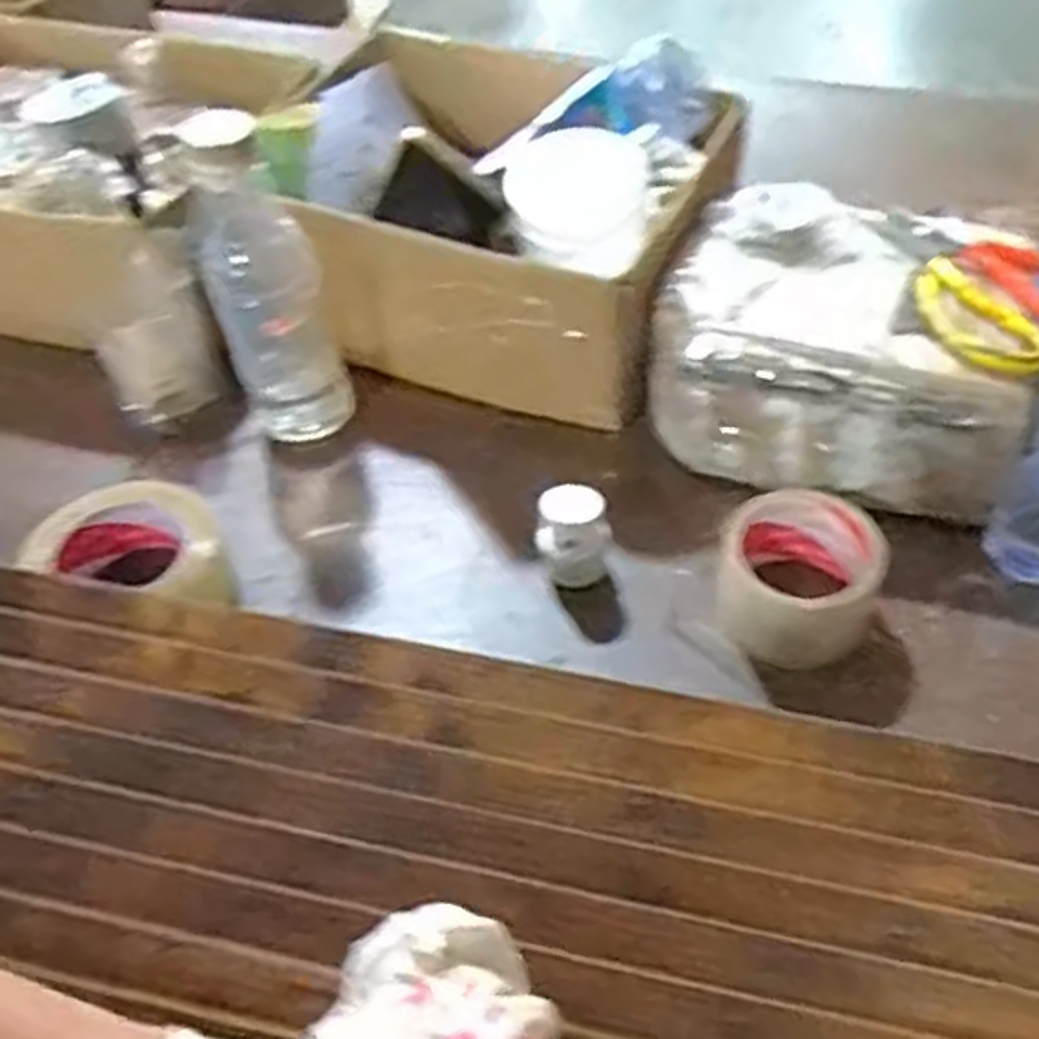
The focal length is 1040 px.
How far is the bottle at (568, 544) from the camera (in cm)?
63.2
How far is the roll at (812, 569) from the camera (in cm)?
61.2
